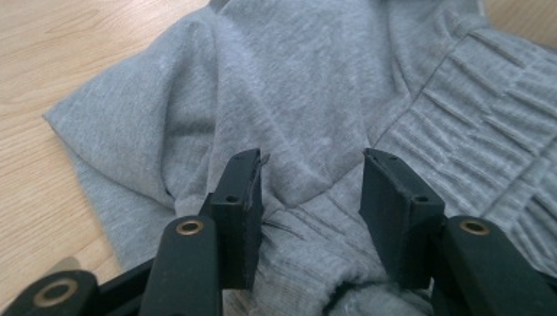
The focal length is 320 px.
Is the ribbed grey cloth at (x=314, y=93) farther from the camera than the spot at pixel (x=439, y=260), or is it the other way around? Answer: The ribbed grey cloth at (x=314, y=93) lies farther out.
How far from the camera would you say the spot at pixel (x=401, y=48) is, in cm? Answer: Roughly 16.4 centimeters.
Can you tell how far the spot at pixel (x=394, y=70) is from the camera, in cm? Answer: 16.1 centimeters, roughly.
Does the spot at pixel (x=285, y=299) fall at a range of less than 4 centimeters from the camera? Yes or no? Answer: no
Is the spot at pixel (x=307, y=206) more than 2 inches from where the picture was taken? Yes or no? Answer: yes
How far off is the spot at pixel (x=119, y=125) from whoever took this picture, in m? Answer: 0.119 meters from the camera.
